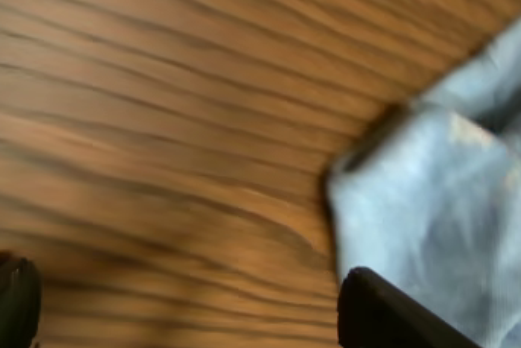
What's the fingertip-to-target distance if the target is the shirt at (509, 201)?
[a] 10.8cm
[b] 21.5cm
[a]
